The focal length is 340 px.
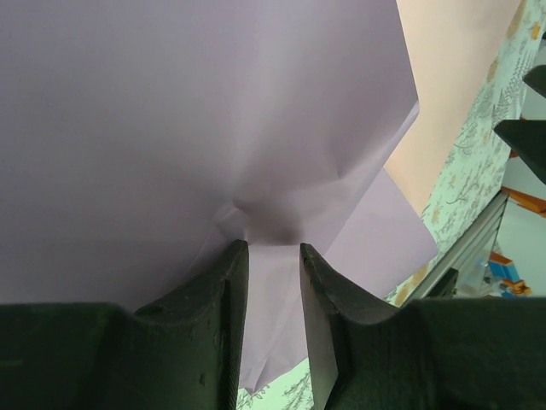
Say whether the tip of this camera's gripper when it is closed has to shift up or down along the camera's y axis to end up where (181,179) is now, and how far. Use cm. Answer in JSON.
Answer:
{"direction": "up", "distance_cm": 2.8}

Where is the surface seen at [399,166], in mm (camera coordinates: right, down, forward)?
(96, -29, 246)

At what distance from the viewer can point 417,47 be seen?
0.208 meters

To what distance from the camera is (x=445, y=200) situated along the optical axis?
13.56 inches

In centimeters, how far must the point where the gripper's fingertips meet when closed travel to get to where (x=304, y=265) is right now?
3.1

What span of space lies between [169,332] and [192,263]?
3.76 inches

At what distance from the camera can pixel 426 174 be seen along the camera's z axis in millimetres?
287

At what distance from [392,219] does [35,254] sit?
0.706 feet

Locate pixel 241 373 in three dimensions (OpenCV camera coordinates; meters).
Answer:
(-0.016, 0.094, 0.186)

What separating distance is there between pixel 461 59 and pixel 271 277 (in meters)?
0.230

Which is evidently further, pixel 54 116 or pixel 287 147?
pixel 287 147

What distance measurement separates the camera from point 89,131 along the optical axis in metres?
0.097

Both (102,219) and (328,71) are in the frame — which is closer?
(102,219)

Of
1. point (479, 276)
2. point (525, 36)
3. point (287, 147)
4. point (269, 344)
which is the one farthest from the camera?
point (479, 276)

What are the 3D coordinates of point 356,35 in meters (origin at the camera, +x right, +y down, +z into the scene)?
(0.041, -0.081, 0.158)

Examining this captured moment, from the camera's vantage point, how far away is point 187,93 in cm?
11.2

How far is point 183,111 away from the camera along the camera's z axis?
113 mm

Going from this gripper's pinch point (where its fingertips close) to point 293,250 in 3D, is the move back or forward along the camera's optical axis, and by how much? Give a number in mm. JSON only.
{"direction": "forward", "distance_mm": 25}

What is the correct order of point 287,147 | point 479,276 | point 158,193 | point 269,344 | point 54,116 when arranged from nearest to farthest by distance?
point 54,116 < point 158,193 < point 287,147 < point 269,344 < point 479,276

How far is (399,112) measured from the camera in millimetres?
198

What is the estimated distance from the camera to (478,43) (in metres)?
0.272

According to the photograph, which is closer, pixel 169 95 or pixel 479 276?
pixel 169 95

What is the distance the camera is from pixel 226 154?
0.129 m

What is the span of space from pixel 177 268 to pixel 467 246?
47.6cm

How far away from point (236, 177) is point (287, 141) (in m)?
0.030

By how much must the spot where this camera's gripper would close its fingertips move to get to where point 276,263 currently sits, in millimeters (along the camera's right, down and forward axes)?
(2, 11, 21)

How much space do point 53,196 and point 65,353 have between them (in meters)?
0.080
